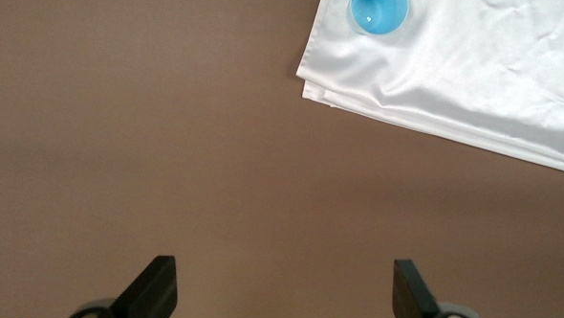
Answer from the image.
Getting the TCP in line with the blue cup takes 4.1 in right and 8.3 in up.
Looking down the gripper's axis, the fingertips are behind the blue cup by 14.0 in.
